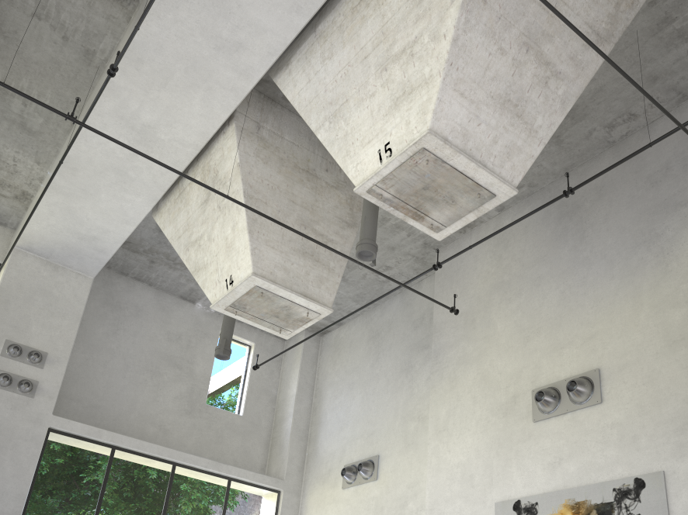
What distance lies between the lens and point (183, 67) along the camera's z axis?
8.40 meters

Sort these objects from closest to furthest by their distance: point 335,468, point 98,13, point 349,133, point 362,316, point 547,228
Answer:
point 349,133 < point 98,13 < point 547,228 < point 335,468 < point 362,316

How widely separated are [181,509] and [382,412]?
861 inches

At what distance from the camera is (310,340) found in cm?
1507

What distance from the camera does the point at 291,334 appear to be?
368 inches

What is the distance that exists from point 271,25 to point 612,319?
5.27 m

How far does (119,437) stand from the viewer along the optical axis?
38.1 feet

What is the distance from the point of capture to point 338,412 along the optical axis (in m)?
13.4

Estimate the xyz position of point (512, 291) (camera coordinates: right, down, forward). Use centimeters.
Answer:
(250, 50, 1010)

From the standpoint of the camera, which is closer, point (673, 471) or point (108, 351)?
point (673, 471)

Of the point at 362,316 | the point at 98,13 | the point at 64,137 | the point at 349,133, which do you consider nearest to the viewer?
the point at 349,133

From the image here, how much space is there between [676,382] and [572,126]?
3.87 m

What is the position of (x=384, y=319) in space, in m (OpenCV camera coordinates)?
(0.81, 1.24, 13.46)

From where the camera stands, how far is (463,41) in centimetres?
624

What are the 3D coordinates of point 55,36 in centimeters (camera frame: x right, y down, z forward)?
(-367, -278, 919)

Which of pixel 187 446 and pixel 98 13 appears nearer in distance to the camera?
pixel 98 13

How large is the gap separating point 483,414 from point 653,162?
13.1 ft

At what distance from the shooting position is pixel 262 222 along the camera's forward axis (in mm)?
8649

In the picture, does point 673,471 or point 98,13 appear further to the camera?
point 98,13

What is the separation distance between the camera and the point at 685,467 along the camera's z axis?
22.3ft

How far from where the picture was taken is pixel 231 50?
320 inches

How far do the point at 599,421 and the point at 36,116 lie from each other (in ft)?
29.2

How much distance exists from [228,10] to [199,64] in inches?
34.2
